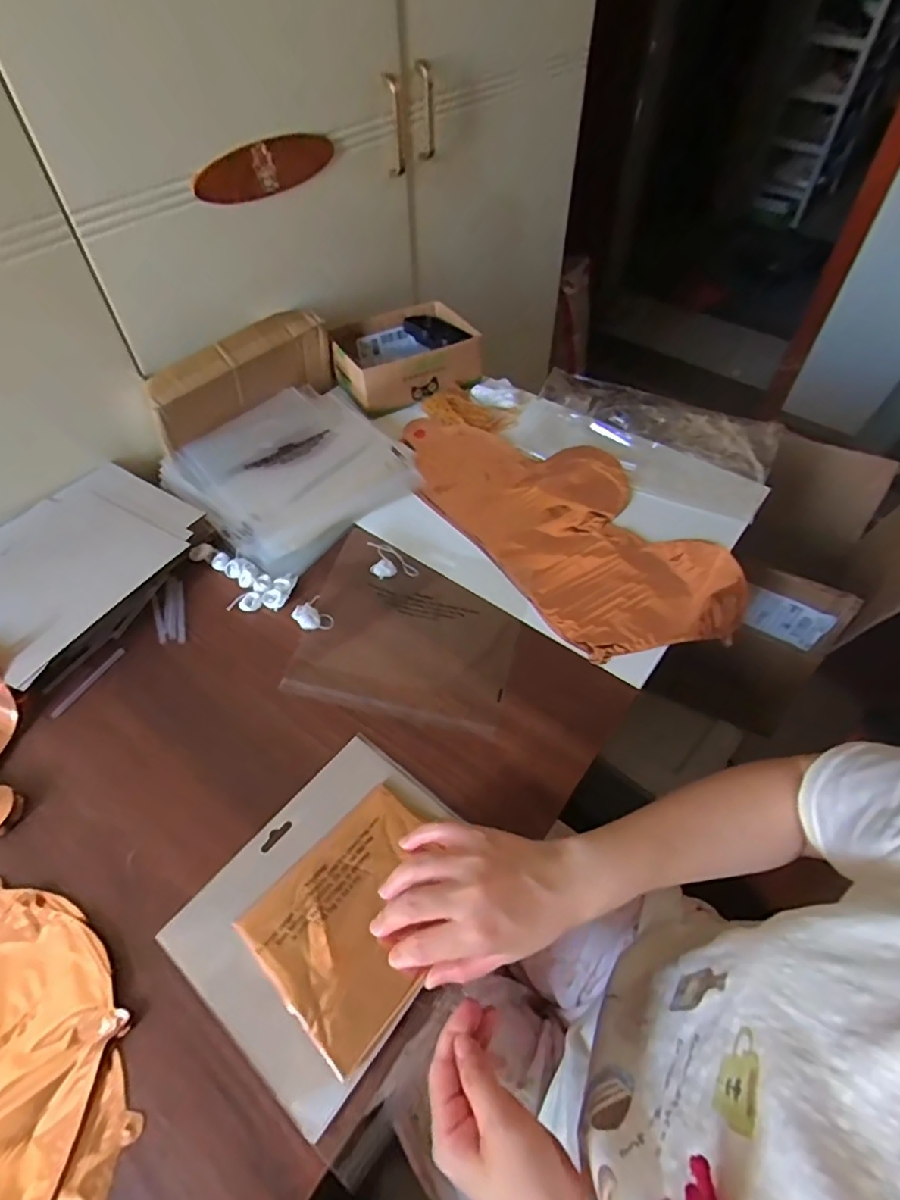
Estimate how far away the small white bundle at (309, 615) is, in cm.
55.2
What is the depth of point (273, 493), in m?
0.664
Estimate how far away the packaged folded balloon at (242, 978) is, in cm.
40.7
